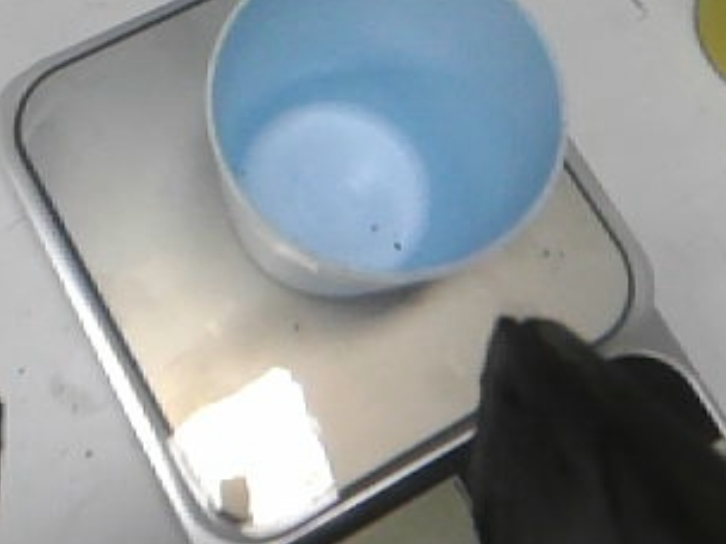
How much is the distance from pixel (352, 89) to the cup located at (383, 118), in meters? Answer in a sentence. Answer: The direct distance between pixel (352, 89) and the cup located at (383, 118) works out to 0.014 metres.
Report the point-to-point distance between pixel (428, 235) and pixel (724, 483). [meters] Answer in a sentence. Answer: A straight line from pixel (428, 235) to pixel (724, 483) would be 0.228 metres long.
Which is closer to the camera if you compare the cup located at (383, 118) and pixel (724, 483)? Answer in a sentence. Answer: Looking at the cup located at (383, 118) and pixel (724, 483), the camera sits closer to pixel (724, 483).
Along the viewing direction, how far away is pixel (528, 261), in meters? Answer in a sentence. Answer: The z-distance from the camera to pixel (528, 261) is 0.328 metres.
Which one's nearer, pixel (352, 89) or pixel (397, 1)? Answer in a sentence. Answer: In the comparison between pixel (352, 89) and pixel (397, 1), the closer to the camera is pixel (397, 1).
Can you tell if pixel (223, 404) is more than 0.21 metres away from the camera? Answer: yes
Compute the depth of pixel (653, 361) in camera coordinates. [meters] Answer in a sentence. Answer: As far as I can tell, pixel (653, 361) is 0.346 metres from the camera.
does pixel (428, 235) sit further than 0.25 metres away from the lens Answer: yes
